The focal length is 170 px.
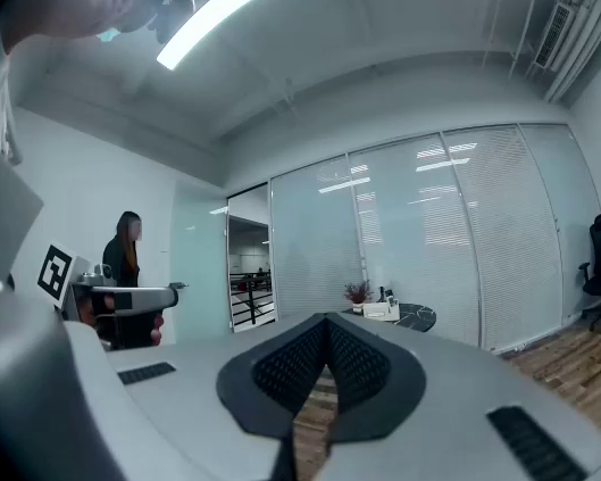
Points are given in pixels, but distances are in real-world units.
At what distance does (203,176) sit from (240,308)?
2.38 meters

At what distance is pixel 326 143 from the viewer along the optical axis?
189.8 centimetres

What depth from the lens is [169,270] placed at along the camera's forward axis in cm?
182.4

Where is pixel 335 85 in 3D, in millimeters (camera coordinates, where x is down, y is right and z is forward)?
(-2222, 438, 1900)

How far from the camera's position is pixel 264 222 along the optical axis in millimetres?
3118

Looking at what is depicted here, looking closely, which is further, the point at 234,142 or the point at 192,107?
the point at 234,142

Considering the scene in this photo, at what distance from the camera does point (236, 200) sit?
8.953ft

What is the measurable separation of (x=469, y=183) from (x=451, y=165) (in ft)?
0.85

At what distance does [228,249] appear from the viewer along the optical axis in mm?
2625

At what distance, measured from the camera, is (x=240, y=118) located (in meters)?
2.17

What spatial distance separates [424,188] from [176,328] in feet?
10.13

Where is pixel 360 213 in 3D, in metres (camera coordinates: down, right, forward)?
(-0.276, 0.607, 1.652)

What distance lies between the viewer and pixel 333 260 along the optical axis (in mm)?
1748

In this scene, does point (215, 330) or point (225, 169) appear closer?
point (215, 330)

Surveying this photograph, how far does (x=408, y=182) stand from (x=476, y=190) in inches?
27.38

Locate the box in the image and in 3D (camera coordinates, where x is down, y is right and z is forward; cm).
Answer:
(381,307), at (46.6, 53.7, 105.3)

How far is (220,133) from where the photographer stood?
2418 mm

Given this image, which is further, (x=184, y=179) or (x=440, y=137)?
(x=184, y=179)
